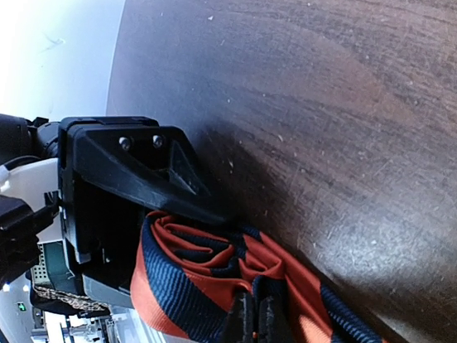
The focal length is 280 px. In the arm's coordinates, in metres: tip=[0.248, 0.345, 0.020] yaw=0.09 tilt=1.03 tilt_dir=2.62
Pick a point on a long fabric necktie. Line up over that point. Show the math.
Long fabric necktie: at (192, 269)
Going straight down, the gripper lands at: (257, 304)
Offset right in the image ≈ -0.009 m
Offset up in the image ≈ 0.016 m
Image right, in the arm's axes = (cos(yaw), sin(yaw)) = (cos(0.09), sin(0.09)) = (0.996, 0.090)
Image up, in the arm's axes = (-sin(yaw), cos(yaw)) = (-0.090, 0.996)
Move = offset right × image right + offset up × image up = -0.009 × (0.996, 0.090) + 0.016 × (-0.090, 0.996) = (-0.010, 0.015) m
New position = tip + move = (0.248, 0.345) + (-0.010, 0.015) = (0.238, 0.360) m
Length of the move = √((-0.010)² + 0.015²) = 0.018 m
Already lined up (within 0.02 m)? 0.018 < 0.02, so yes
